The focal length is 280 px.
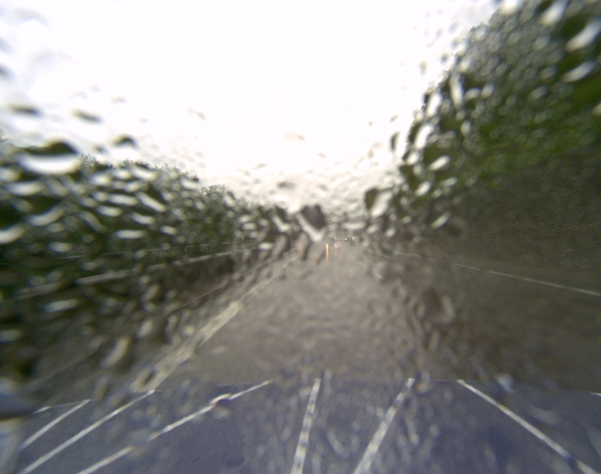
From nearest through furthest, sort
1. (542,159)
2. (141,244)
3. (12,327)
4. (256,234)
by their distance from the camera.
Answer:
(12,327), (542,159), (141,244), (256,234)

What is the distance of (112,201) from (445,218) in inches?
966

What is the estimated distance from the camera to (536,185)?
1011 cm

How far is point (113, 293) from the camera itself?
16.0 ft

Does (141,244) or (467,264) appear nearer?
(467,264)

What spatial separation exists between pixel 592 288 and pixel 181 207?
33055mm

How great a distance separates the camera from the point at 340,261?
54.0 feet

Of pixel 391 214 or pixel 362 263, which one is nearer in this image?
pixel 362 263

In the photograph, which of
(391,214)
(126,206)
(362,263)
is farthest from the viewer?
(391,214)

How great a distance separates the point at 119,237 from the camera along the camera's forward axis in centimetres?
1901

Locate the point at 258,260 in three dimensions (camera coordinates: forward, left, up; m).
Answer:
(15.14, 2.22, -1.29)

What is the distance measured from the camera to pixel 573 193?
8.40 metres

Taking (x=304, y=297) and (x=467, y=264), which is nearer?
(x=304, y=297)

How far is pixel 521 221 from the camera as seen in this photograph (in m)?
10.4

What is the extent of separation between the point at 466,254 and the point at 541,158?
17.3 ft

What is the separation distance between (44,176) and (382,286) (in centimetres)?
1760

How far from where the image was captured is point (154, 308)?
5.94 meters

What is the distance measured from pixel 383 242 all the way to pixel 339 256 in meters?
17.6

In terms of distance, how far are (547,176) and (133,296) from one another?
13.4 m

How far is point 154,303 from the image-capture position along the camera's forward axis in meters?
6.01

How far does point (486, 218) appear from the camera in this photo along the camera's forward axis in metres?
13.0

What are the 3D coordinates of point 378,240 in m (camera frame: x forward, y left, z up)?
(39.13, -11.38, -0.55)

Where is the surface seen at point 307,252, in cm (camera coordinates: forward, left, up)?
(2589, -72, -147)
